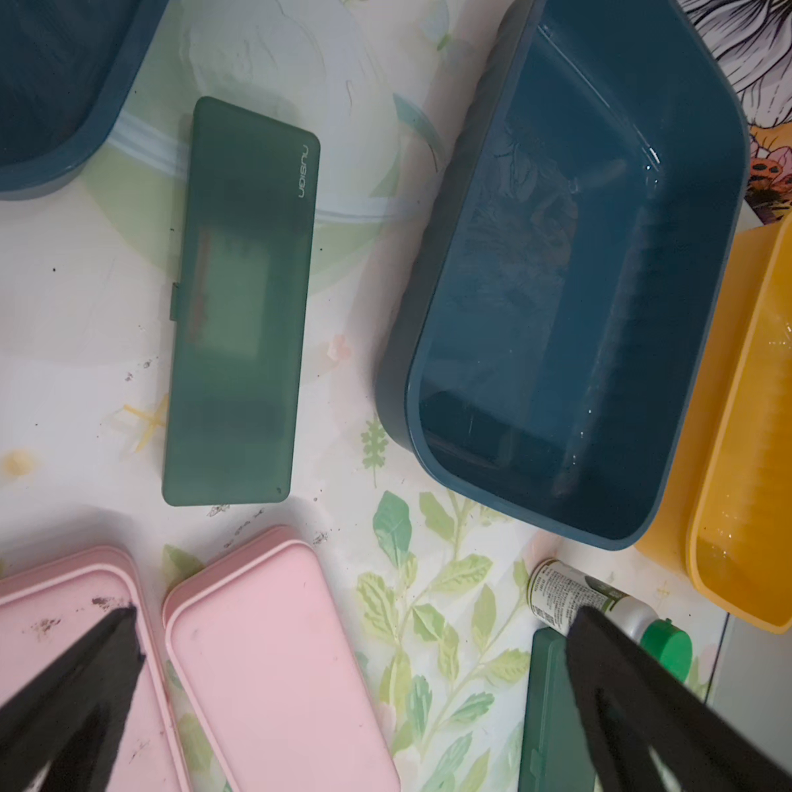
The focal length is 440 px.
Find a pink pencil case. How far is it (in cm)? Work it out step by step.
Position in the image: (260, 653)
Edge pixels: (194, 712), (352, 653)
Size in the image = sqrt((352 - 194)^2 + (712 - 653)^2) = 169 px
Real size: about 8.8 cm
Distance = focal length * real size / size in the image = 440 * 8.8 / 169 = 22.9 cm
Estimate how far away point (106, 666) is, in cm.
8.3
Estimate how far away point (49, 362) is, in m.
0.218
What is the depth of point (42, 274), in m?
0.215
